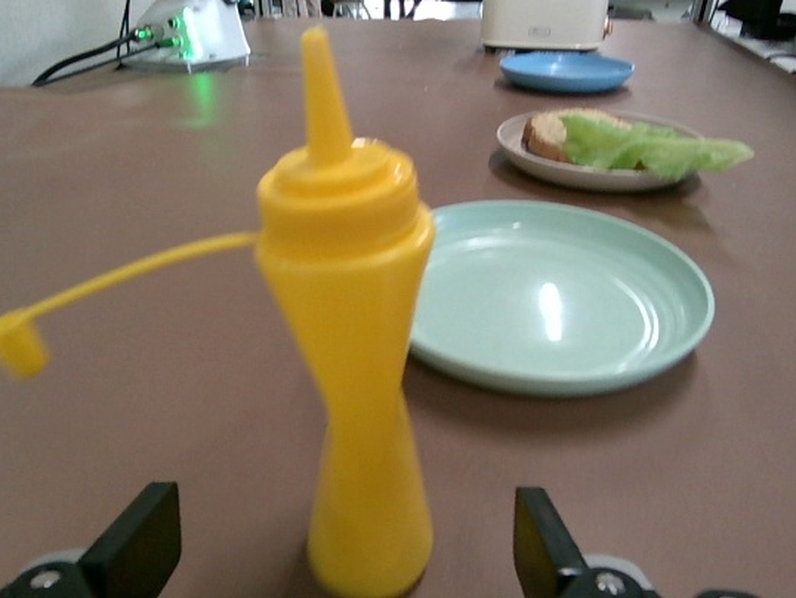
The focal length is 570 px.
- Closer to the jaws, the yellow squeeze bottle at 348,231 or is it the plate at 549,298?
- The yellow squeeze bottle
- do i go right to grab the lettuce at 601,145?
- Yes
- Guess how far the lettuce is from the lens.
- 50.6 cm
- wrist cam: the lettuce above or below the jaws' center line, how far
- Up 14.7 cm
